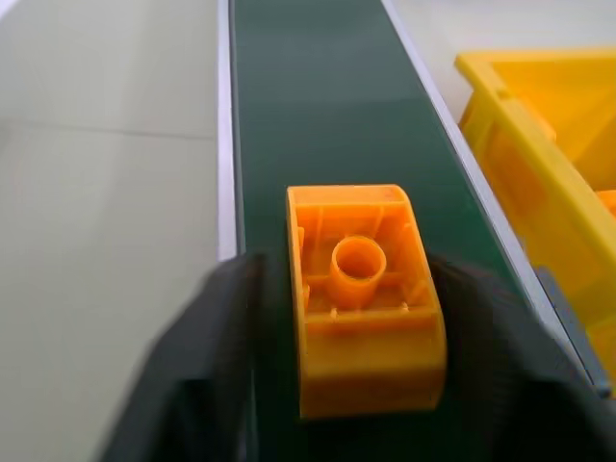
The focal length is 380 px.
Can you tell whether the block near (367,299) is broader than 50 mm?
no
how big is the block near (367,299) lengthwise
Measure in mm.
Maybe 59 mm.
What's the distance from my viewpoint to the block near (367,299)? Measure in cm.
It's about 9.6 cm away.
